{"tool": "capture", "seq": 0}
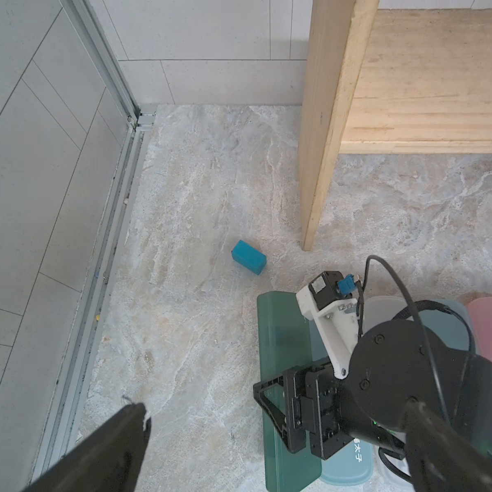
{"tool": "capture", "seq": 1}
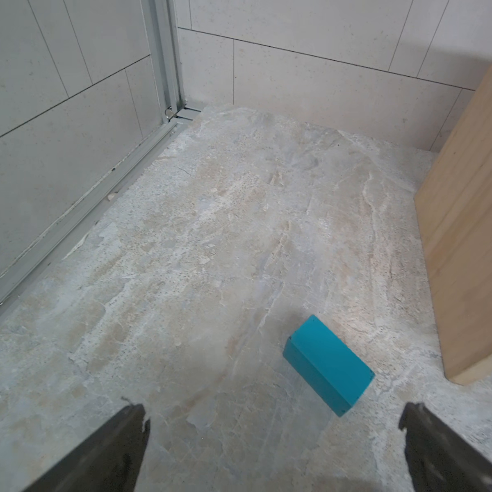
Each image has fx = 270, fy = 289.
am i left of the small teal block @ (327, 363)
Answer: yes
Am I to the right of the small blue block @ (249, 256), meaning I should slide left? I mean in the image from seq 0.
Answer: yes
